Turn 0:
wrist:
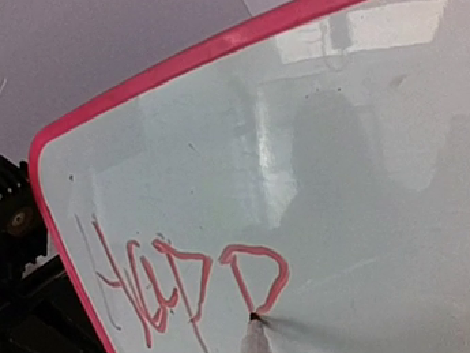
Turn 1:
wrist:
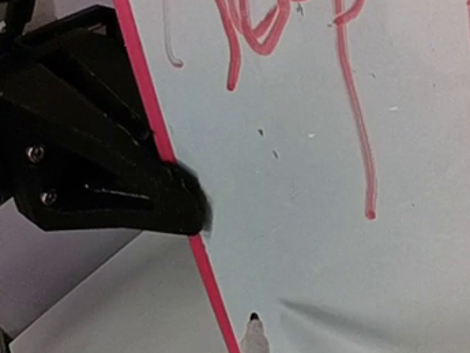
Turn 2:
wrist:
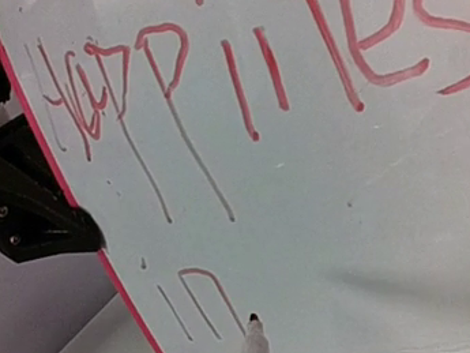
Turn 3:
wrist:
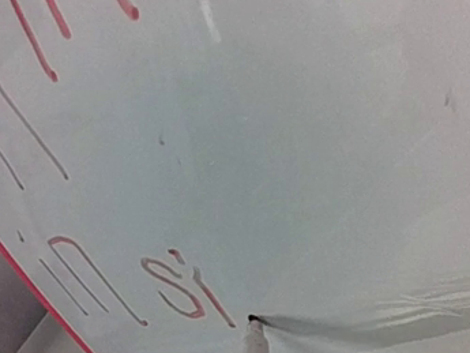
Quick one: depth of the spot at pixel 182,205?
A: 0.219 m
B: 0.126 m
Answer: B
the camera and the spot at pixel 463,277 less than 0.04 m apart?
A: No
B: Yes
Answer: A
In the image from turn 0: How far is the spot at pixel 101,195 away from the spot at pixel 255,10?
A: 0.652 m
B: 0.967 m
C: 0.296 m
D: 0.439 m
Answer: A
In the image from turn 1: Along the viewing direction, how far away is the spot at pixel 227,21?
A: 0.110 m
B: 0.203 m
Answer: A
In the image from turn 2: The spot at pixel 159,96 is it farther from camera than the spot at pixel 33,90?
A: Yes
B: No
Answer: B
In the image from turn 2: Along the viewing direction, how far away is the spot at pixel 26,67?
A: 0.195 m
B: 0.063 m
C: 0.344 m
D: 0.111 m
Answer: A
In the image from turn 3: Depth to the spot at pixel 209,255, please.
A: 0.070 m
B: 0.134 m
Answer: B
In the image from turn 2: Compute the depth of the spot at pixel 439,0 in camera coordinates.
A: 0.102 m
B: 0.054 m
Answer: A
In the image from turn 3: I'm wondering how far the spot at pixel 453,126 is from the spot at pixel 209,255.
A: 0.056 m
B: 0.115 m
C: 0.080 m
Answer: C
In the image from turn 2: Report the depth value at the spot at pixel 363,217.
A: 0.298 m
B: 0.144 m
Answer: B
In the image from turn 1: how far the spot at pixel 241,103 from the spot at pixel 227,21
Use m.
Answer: 0.021 m
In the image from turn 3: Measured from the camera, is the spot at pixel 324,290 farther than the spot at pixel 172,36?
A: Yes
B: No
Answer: A
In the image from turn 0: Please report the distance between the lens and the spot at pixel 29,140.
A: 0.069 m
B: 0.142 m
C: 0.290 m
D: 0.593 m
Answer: D
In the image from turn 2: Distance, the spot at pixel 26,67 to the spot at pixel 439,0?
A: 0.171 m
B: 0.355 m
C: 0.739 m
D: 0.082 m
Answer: A
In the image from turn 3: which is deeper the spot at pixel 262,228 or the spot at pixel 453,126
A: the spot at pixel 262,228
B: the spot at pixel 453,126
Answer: A
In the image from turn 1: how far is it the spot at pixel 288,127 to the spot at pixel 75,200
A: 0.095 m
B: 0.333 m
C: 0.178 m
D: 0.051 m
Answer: A
